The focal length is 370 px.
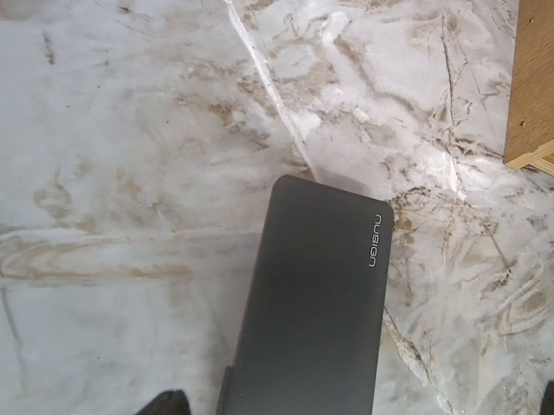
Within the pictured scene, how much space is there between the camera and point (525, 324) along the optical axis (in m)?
0.21

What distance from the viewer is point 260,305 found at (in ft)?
0.57

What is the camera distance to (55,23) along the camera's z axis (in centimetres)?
21.9

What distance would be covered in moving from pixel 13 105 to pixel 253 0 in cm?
13.5

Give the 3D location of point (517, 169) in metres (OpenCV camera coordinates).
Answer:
(0.181, -0.026, 0.242)

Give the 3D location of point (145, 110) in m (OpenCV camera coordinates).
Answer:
(-0.065, -0.048, 0.216)

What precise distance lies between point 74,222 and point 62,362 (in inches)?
2.26

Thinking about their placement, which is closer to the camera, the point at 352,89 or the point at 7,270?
the point at 7,270

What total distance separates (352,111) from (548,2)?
0.597 ft

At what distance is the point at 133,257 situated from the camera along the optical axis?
19.9 centimetres

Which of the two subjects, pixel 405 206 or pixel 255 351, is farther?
pixel 405 206

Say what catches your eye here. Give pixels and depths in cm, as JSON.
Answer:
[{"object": "black pencil case", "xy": [309, 340], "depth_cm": 17.4}]

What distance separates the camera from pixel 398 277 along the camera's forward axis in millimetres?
213

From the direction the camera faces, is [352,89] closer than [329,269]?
No

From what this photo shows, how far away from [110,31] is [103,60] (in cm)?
1.7

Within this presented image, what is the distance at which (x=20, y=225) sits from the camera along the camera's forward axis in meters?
0.20

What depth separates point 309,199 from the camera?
0.19 metres

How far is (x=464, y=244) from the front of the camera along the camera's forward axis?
0.22m
